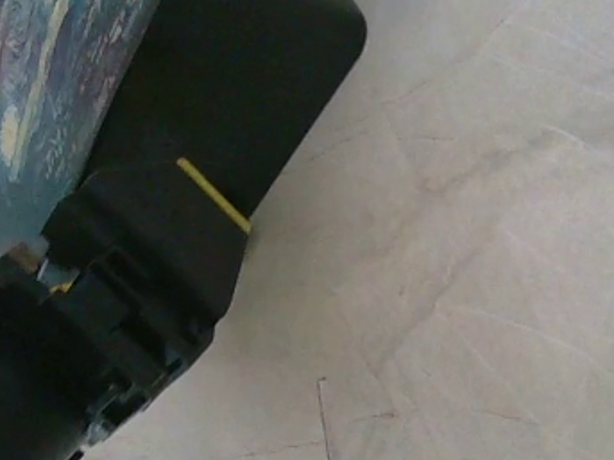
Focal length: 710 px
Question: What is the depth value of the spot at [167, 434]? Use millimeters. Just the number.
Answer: 387

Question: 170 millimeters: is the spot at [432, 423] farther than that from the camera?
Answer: Yes.

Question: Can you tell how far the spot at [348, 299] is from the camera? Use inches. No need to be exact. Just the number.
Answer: 11

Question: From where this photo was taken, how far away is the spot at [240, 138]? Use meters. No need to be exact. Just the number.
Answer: 0.29

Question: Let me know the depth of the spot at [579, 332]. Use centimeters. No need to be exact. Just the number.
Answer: 20

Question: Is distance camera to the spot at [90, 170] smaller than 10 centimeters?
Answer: No.

